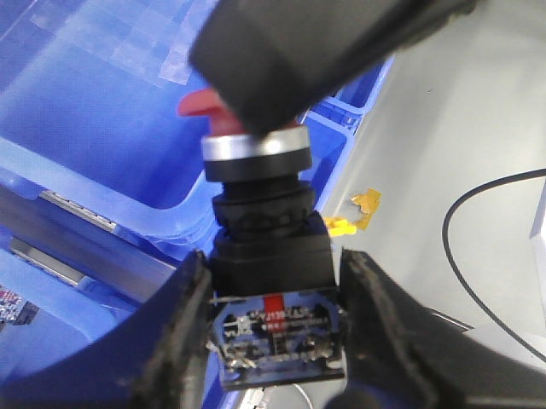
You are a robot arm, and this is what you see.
which is deeper the spot at (227, 289) or the spot at (187, 212)
=> spot at (187, 212)
which is deeper the spot at (87, 169) or the spot at (218, 52)
=> spot at (87, 169)
which is deeper the spot at (256, 152) or the spot at (512, 80)
=> spot at (512, 80)
distance camera the spot at (138, 134)
Answer in centimetres. Number only.
=> 42.0
